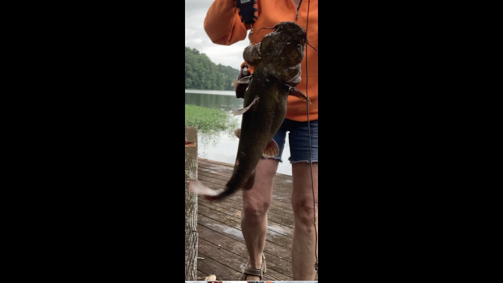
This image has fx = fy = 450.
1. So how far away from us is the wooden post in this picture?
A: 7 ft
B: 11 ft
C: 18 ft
A
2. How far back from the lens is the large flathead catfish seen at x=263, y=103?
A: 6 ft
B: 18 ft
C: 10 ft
A
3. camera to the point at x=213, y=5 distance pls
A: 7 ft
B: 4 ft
A
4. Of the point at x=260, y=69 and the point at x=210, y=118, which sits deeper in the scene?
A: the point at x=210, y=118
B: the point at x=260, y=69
A
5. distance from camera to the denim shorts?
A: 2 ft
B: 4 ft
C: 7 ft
C
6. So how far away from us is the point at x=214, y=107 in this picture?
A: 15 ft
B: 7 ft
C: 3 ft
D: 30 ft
B
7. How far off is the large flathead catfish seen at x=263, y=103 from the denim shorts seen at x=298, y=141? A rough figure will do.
1 ft
